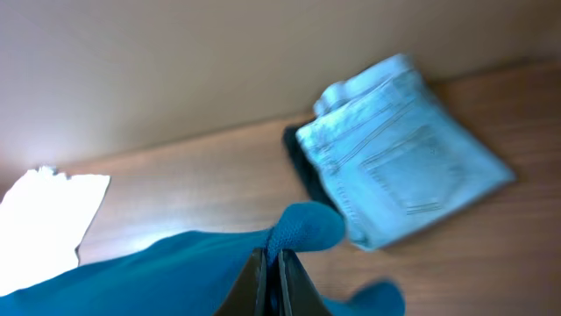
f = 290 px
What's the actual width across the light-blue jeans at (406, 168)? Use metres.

~0.237 metres

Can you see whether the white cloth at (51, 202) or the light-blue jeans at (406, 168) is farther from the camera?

The white cloth

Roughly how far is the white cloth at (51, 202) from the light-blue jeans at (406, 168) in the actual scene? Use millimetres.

~856 millimetres

